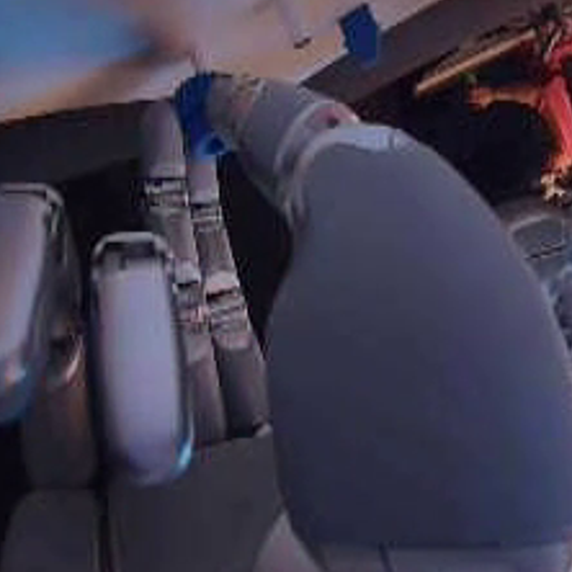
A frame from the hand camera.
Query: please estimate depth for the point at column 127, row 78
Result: Roughly 0.118 m.
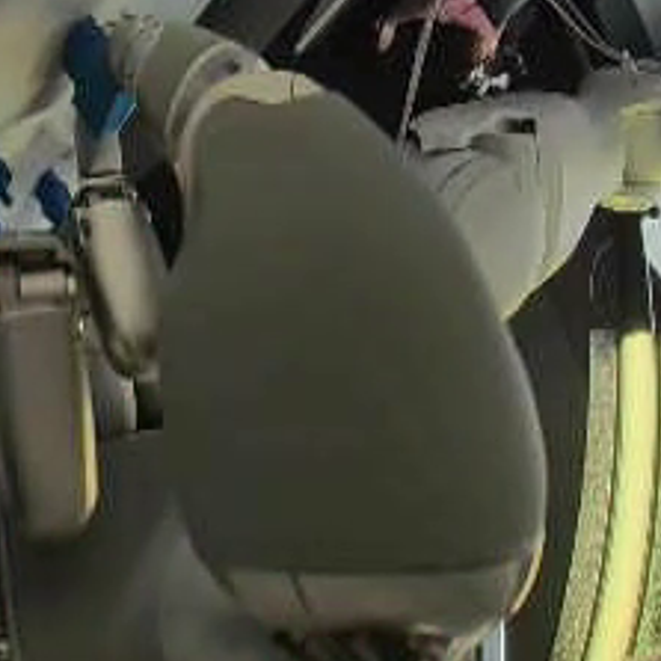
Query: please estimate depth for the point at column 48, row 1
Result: Roughly 0.070 m.
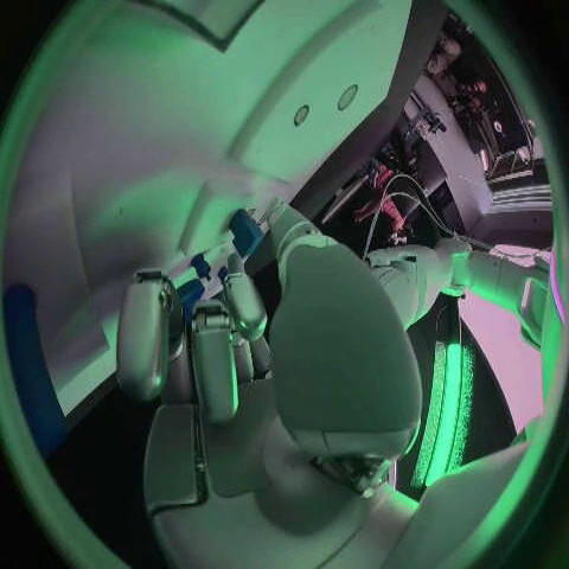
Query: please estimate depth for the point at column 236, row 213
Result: Roughly 0.121 m.
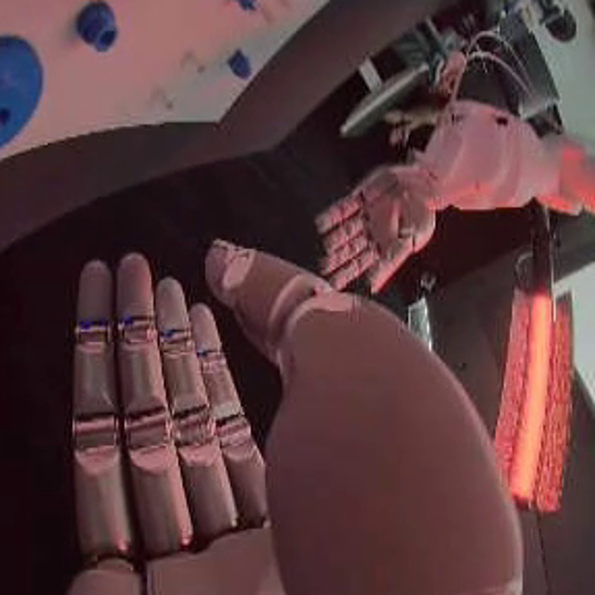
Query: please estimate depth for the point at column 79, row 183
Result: Roughly 0.232 m.
